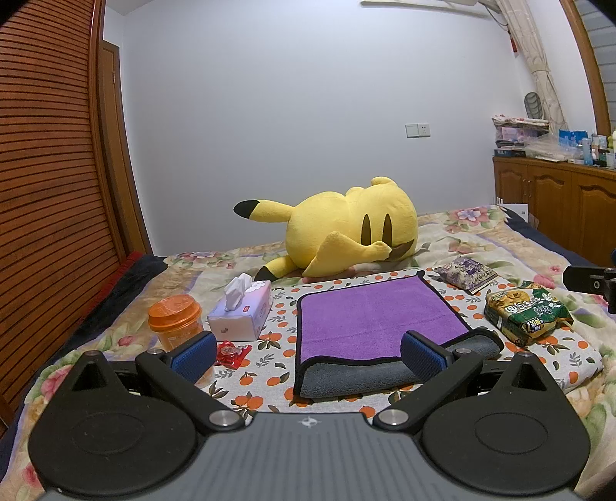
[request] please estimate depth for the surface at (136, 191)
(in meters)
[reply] around 1.74 m
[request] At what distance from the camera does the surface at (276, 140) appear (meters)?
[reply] around 1.69 m
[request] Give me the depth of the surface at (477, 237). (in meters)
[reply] around 0.89 m
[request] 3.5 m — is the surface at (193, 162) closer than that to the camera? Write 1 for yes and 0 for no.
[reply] 1
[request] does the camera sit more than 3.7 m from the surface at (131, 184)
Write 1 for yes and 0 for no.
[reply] 0
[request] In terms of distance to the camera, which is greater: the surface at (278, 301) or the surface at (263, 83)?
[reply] the surface at (263, 83)
